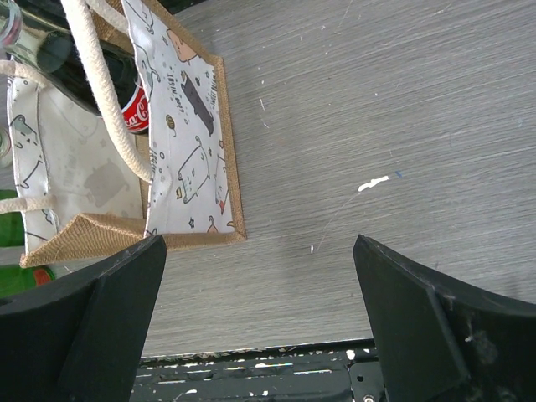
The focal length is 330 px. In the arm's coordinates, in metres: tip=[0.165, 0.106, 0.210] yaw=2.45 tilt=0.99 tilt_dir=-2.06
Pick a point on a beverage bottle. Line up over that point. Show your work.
Beverage bottle: pixel (39, 43)
Going straight down, the gripper lands at: (320, 238)
Offset right in the picture ≈ -0.147 m
Offset up in the picture ≈ 0.124 m
Picture right, in the arm's axes = (cos(yaw), sin(yaw)) = (cos(2.45), sin(2.45)) = (-0.770, 0.638)
Picture up, in the arm's axes = (-sin(yaw), cos(yaw)) = (-0.638, -0.770)
Move = offset right × picture right + offset up × picture up = -0.147 × (-0.770, 0.638) + 0.124 × (-0.638, -0.770) = (0.034, -0.189) m
Target = tip + move = (0.165, 0.106) + (0.034, -0.189) = (0.199, -0.083) m
Length of the move = √(0.034² + (-0.189)²) = 0.192 m
Lined up before the move (within 0.02 m)? 0.192 ≥ 0.02, so no
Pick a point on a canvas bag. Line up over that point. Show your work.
Canvas bag: pixel (194, 207)
Going straight down, the gripper lands at: (320, 238)
Offset right in the picture ≈ -0.096 m
Offset up in the picture ≈ 0.028 m
Picture right, in the arm's axes = (cos(yaw), sin(yaw)) = (cos(2.45), sin(2.45)) = (-0.770, 0.638)
Picture up, in the arm's axes = (-sin(yaw), cos(yaw)) = (-0.638, -0.770)
Move = offset right × picture right + offset up × picture up = -0.096 × (-0.770, 0.638) + 0.028 × (-0.638, -0.770) = (0.056, -0.083) m
Target = tip + move = (0.165, 0.106) + (0.056, -0.083) = (0.221, 0.023) m
Length of the move = √(0.056² + (-0.083)²) = 0.100 m
Lined up before the move (within 0.02 m)? 0.100 ≥ 0.02, so no
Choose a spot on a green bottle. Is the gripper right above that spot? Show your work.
Green bottle: pixel (12, 226)
Going straight down, the gripper lands at: (320, 238)
Offset right in the picture ≈ -0.333 m
Offset up in the picture ≈ 0.014 m
Picture right, in the arm's axes = (cos(yaw), sin(yaw)) = (cos(2.45), sin(2.45)) = (-0.770, 0.638)
Picture up, in the arm's axes = (-sin(yaw), cos(yaw)) = (-0.638, -0.770)
Move = offset right × picture right + offset up × picture up = -0.333 × (-0.770, 0.638) + 0.014 × (-0.638, -0.770) = (0.247, -0.223) m
Target = tip + move = (0.165, 0.106) + (0.247, -0.223) = (0.412, -0.117) m
Length of the move = √(0.247² + (-0.223)²) = 0.333 m
Lined up (within 0.02 m)? 0.333 ≥ 0.02, so no
